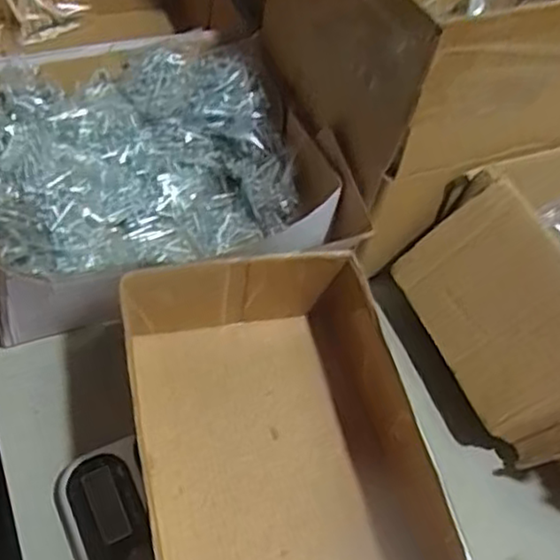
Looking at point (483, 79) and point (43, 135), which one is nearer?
point (483, 79)

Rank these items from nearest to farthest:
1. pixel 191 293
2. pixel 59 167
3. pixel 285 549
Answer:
pixel 285 549
pixel 191 293
pixel 59 167

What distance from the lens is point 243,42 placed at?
653 mm

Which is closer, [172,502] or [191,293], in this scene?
[172,502]

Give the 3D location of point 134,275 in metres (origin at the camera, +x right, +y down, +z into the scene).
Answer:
(-0.100, -0.003, 0.473)

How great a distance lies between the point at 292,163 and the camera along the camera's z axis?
60.7 centimetres

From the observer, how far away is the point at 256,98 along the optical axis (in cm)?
62.3

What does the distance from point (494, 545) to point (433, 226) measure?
0.251m

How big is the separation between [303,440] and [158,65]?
342 millimetres

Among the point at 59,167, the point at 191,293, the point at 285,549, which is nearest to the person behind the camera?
the point at 285,549

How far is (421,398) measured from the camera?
561 millimetres

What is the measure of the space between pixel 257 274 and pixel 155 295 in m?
0.075

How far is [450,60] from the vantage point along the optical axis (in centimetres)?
47.5

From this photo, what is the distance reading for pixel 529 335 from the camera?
527 millimetres

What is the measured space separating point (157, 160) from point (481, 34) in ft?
0.977

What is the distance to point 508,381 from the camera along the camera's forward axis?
52.5 centimetres

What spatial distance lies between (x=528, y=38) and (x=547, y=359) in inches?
8.64

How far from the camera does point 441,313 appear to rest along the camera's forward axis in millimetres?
573

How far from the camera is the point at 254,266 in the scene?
50.1 cm

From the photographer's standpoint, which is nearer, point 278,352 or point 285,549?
point 285,549

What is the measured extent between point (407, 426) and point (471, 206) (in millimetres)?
204

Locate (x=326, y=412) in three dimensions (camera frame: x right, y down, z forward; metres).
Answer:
(0.034, 0.097, 0.508)

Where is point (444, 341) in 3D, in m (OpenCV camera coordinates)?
(0.130, 0.050, 0.565)
